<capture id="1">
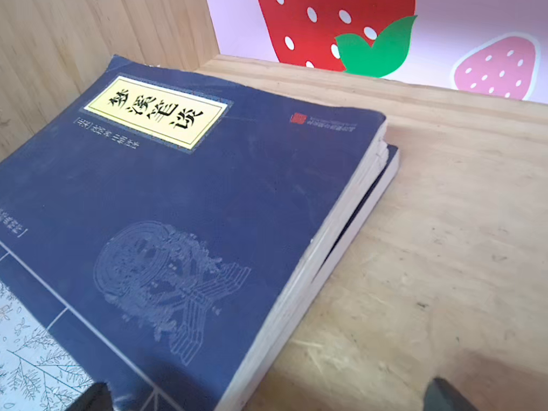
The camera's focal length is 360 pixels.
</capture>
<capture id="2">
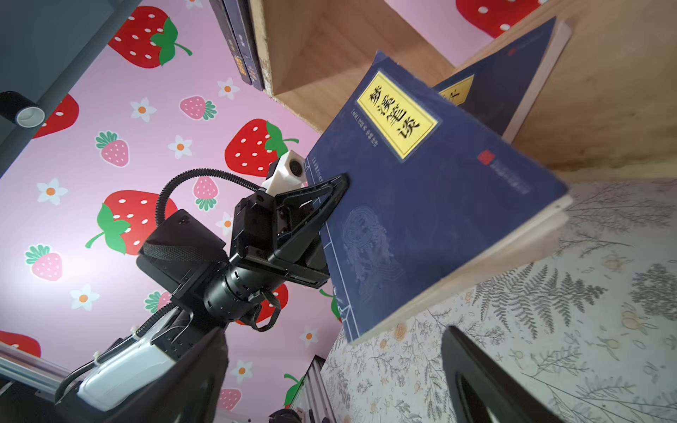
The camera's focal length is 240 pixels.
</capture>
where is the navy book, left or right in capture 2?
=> Right
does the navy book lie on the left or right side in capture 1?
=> Left
